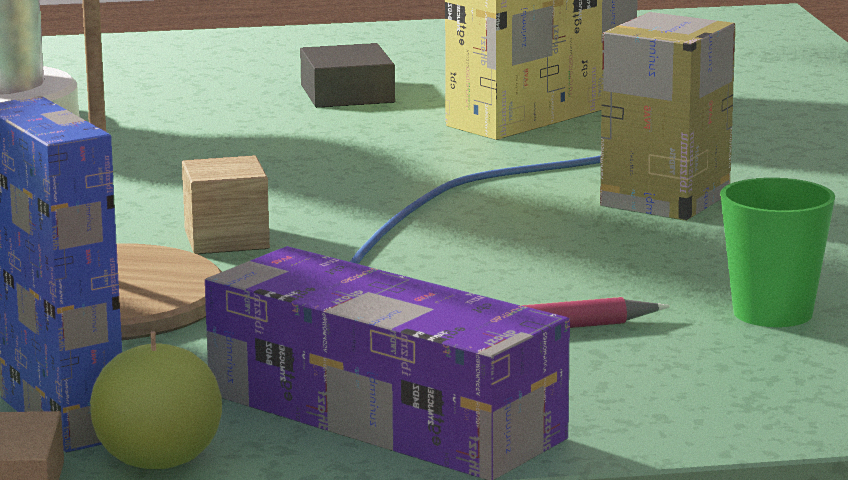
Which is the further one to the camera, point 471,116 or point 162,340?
point 471,116

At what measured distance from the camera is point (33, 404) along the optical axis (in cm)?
135.9

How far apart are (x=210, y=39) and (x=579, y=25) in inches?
16.53

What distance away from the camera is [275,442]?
1.341m

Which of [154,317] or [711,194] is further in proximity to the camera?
[711,194]

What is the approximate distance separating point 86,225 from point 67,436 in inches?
4.67

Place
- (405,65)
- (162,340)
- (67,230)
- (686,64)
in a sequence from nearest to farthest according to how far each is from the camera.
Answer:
(67,230) → (162,340) → (686,64) → (405,65)

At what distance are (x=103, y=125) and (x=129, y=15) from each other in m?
4.570

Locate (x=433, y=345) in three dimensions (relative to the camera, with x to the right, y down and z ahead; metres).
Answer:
(0.005, 0.056, 1.289)

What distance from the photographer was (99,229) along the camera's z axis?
1303mm

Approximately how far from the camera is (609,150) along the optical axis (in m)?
1.718

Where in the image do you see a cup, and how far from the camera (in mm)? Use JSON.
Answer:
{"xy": [775, 247], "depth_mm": 1479}

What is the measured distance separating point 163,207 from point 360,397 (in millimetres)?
449

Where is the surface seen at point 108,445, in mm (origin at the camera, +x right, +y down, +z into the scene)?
(-166, 108, 1290)

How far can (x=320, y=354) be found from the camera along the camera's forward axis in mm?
1343

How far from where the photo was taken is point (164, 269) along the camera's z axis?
1.572 m

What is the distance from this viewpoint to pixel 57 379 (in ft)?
4.331

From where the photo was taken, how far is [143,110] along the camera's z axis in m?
1.984
